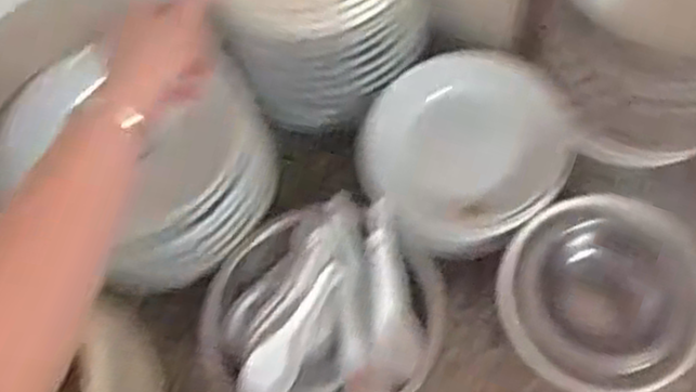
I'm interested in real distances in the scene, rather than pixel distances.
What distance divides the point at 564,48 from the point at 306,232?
0.277 meters

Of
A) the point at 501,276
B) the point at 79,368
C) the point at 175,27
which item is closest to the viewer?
the point at 175,27

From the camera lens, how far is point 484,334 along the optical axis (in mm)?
738

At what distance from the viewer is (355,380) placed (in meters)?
0.693

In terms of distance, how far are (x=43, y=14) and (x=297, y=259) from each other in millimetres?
282

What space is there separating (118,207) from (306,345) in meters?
0.269

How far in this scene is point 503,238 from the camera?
2.344 ft

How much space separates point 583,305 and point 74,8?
48.9cm

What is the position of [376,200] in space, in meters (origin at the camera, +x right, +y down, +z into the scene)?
(0.025, 0.004, 0.721)

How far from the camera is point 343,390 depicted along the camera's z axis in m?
0.690

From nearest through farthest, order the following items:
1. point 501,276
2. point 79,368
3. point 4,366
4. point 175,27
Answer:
point 4,366, point 175,27, point 79,368, point 501,276

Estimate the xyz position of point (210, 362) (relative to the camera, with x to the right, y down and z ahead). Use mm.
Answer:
(-118, 145, 740)

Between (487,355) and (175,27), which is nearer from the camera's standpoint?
(175,27)

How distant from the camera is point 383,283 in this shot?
2.347 feet

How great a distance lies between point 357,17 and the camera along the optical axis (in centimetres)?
67.8

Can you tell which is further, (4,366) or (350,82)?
(350,82)

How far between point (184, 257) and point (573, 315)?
0.326 m

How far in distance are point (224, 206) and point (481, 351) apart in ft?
0.858

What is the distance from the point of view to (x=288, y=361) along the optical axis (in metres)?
0.711

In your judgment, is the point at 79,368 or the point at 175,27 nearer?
the point at 175,27

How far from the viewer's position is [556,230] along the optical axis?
0.699m

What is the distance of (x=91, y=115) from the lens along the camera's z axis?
0.529m

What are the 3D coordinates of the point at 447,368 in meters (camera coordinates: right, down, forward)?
(0.090, 0.156, 0.737)
